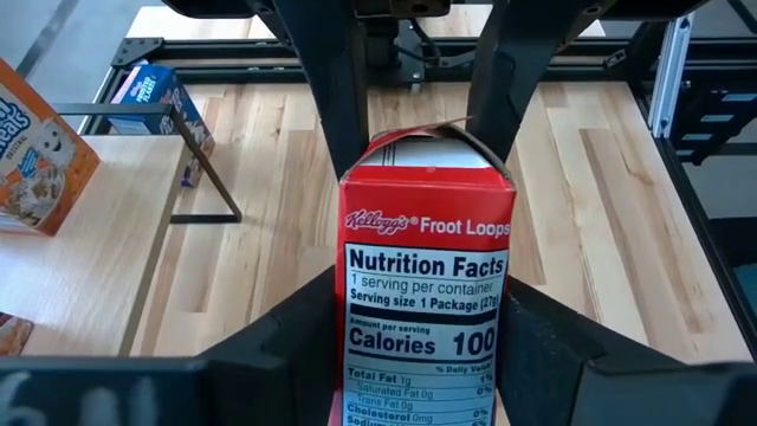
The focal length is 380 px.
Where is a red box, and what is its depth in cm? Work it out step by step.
Pixel: (427, 191)
Edge pixels: (337, 270), (504, 279)
Size in pixels = √((504 − 337)² + (279 − 270)²) = 167 px
True size ≈ 3.6 cm
Depth = focal length × true size ÷ size in pixels = 380 × 3.6 ÷ 167 = 8.2 cm
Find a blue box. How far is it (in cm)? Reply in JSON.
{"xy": [150, 86], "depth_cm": 38.0}
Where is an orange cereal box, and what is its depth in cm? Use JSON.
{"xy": [49, 160], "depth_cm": 26.0}
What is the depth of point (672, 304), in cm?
39.6
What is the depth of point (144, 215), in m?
0.281
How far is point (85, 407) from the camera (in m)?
0.036
